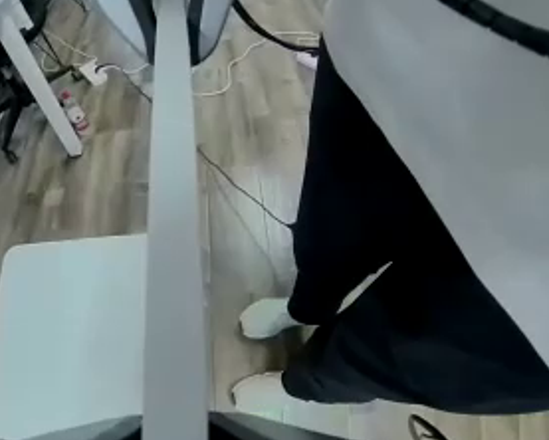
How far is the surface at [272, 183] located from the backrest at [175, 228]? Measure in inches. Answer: 42.3 inches
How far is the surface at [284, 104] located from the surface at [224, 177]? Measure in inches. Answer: 19.9 inches
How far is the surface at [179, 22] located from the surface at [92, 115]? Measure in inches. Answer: 56.0 inches
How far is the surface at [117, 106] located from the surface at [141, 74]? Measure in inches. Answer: 10.6 inches
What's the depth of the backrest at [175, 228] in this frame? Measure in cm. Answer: 10.7 centimetres
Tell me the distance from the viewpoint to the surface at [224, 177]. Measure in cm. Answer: 115.7 centimetres
